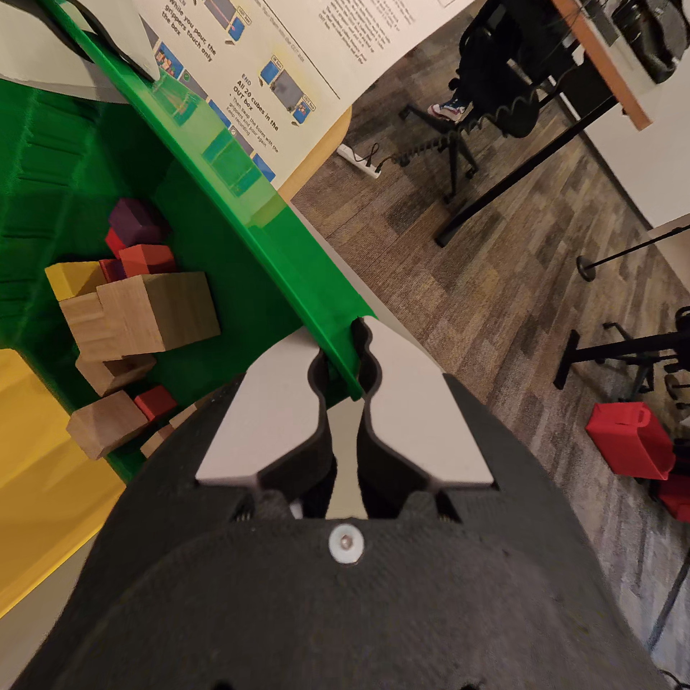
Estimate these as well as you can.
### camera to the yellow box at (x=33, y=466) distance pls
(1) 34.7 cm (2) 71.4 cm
1

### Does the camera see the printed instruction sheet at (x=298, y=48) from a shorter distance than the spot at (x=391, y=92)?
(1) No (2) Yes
2

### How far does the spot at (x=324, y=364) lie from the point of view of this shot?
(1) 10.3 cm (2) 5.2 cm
1

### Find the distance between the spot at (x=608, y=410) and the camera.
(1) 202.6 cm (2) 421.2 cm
1

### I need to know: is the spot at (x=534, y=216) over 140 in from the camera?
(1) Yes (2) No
2

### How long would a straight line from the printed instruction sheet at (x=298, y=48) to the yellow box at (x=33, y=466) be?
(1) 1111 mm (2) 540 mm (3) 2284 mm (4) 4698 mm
2

